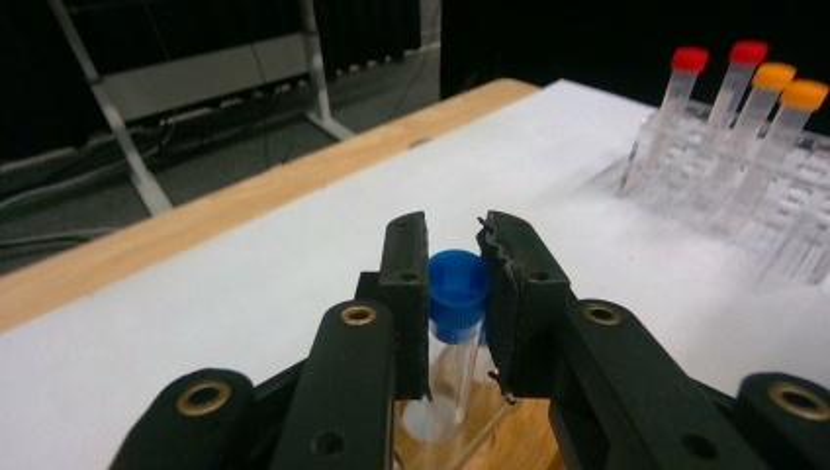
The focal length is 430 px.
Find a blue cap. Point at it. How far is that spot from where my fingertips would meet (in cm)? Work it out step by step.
Where the fingertips would meet: pixel (454, 260), depth: about 11.2 cm
Blue cap: pixel (459, 286), depth: about 10.0 cm
Forward = object depth - fingertip depth = 10.0 - 11.2 = -1.2 cm
Right of the fingertips: about 0.0 cm
Down from the fingertips: about 0.6 cm
Total distance = sqrt(forward^2 + right^2 + down^2) = sqrt((-1.2)^2 + 0.0^2 + 0.6^2) = 1.3 cm
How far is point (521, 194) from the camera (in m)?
0.390
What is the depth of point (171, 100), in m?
1.483
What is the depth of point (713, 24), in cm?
80.9
